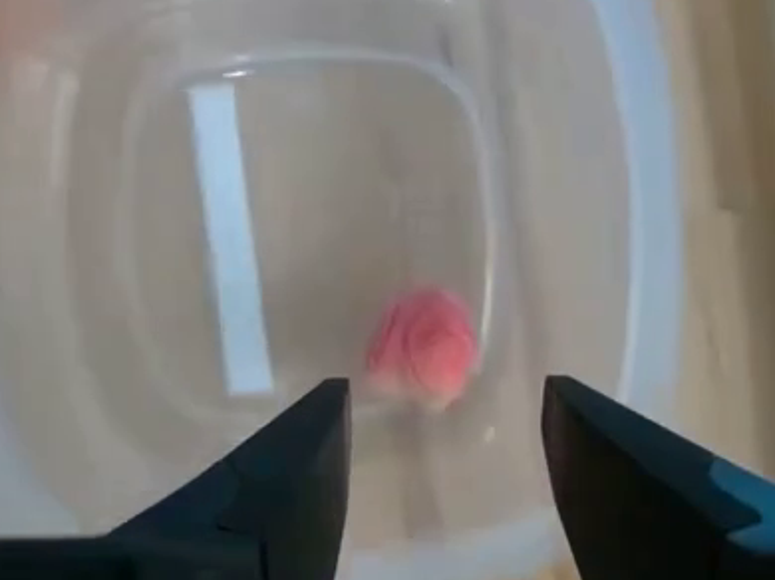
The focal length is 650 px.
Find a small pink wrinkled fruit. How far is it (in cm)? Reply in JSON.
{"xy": [424, 348], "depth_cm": 19.4}
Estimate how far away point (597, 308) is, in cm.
20.0
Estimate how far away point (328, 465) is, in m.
0.085
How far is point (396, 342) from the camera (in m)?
0.196
